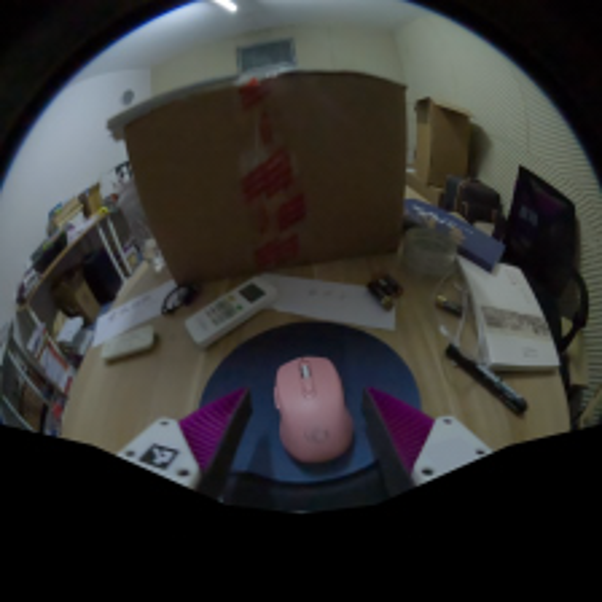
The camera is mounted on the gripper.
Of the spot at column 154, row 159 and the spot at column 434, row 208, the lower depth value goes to the spot at column 154, row 159.
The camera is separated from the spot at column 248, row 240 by 34.9 cm.
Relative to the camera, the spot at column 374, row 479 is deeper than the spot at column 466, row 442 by 8.3 cm.
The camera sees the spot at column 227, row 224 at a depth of 32.4 cm.
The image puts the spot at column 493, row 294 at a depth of 28.4 cm.
